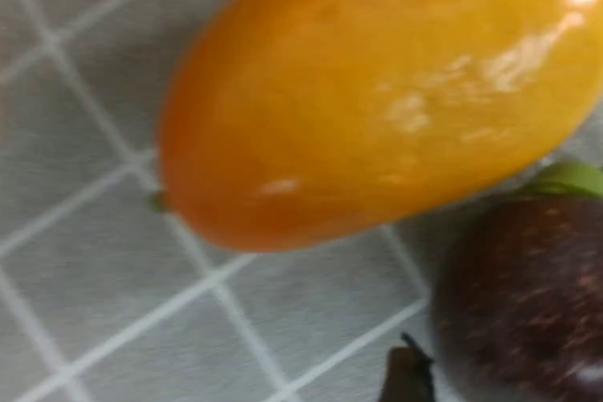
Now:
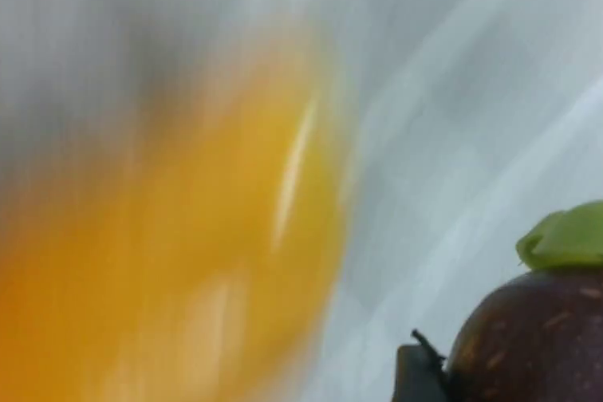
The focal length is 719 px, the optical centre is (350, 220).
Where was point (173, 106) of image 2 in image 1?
out of view
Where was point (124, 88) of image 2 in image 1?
out of view
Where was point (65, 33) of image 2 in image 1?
out of view
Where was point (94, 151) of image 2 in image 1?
out of view
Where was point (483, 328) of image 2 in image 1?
on the gripper
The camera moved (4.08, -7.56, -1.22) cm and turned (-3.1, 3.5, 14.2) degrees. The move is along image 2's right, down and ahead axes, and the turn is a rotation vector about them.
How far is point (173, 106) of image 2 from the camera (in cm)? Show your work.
Match in image 1: out of view, so can't triangulate
Depth ≈ 20.5 cm
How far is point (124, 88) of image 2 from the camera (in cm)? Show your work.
Match in image 1: out of view, so can't triangulate
Depth ≈ 20.2 cm
